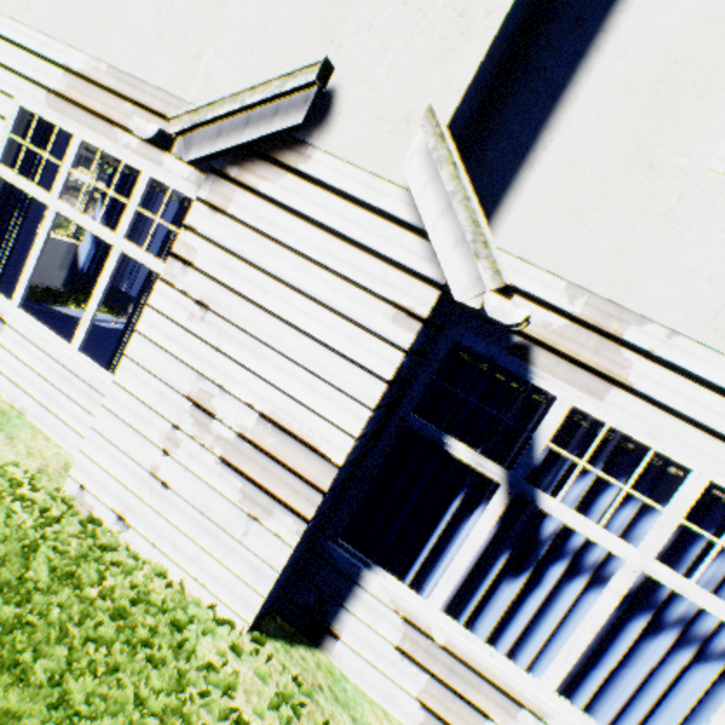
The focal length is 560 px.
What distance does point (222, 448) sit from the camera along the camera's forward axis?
4.10m

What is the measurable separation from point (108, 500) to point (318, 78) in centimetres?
360

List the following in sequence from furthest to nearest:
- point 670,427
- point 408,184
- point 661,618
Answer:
point 661,618 → point 670,427 → point 408,184

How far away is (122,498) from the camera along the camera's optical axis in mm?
4355

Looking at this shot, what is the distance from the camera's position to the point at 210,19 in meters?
4.83

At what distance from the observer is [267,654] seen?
12.7ft

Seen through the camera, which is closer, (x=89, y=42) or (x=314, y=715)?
(x=314, y=715)

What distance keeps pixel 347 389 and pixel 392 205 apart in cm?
127

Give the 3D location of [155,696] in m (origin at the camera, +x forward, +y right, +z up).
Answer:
(2.91, -1.14, -1.84)

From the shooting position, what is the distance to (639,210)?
3942 mm

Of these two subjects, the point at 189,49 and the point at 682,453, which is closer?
the point at 682,453

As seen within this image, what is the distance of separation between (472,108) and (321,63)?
1.09 metres

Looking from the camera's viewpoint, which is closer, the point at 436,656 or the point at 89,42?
the point at 436,656

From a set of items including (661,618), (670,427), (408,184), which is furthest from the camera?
(661,618)

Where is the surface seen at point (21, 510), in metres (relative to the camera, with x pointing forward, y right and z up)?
(4.03, -2.65, -1.15)

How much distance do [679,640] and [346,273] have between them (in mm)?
3565

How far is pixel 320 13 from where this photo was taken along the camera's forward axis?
456 cm

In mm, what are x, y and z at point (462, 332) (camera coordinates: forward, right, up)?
(4223, 719, 221)

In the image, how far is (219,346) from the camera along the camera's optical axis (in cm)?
412

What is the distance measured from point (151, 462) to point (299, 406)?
1.36 m

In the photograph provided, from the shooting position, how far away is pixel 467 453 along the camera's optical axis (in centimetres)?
421

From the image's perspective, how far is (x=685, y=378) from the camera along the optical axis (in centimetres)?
386

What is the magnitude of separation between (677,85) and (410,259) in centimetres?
206
